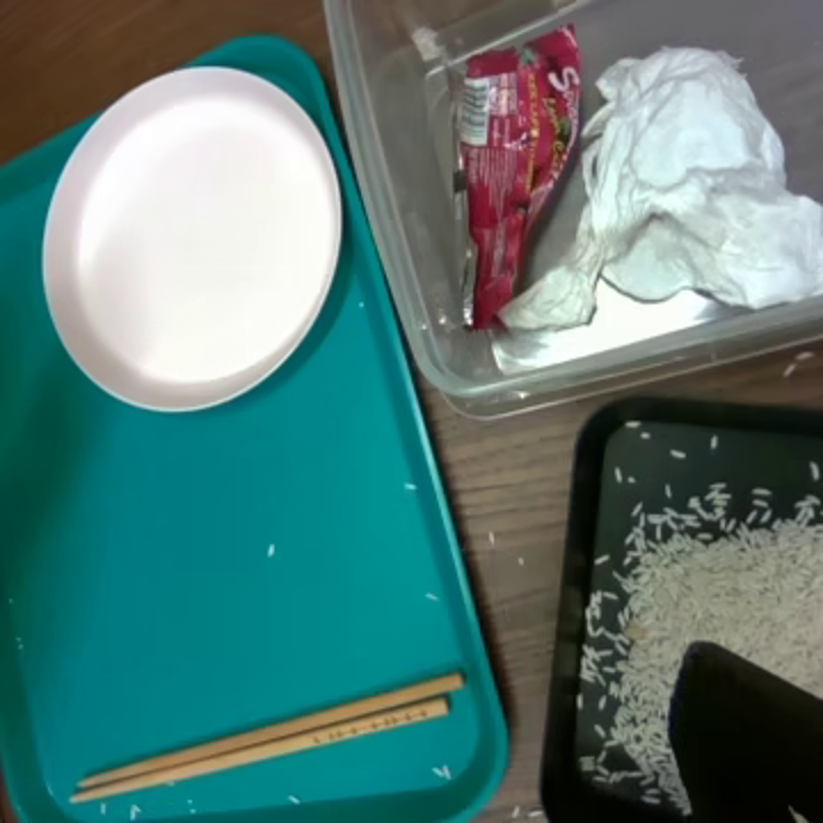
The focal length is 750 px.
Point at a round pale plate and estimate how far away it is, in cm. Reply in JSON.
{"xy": [195, 236], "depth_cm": 41.6}
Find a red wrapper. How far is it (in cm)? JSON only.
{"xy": [515, 170], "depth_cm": 32.9}
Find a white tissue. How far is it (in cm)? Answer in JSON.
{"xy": [686, 170], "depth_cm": 28.4}
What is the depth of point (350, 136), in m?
0.27
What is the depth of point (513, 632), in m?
0.34
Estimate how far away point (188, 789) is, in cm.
40.7
